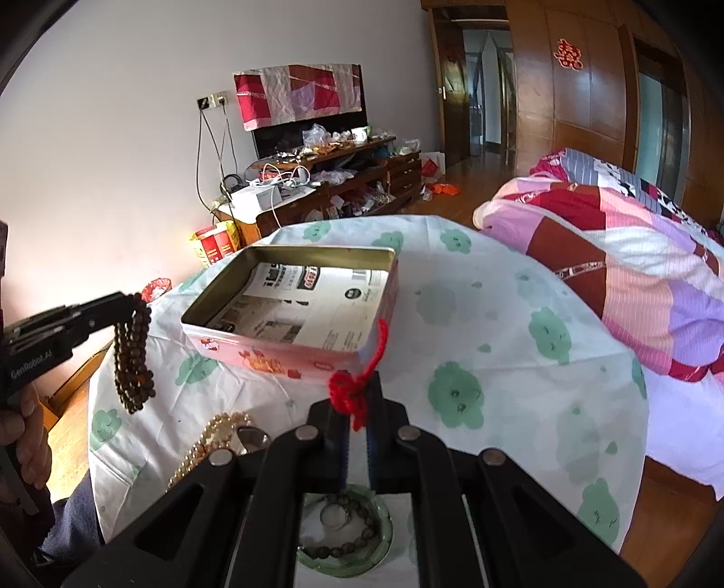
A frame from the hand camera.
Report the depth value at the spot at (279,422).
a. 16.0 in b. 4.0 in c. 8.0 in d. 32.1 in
c.
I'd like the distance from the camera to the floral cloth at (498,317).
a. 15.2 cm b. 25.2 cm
b.
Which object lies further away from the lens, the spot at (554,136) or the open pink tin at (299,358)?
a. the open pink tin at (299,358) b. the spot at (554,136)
b.
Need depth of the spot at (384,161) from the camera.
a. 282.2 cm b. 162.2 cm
b.
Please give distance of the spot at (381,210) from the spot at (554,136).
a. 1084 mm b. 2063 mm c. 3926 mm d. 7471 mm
b.
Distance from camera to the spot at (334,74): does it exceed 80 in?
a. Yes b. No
b.
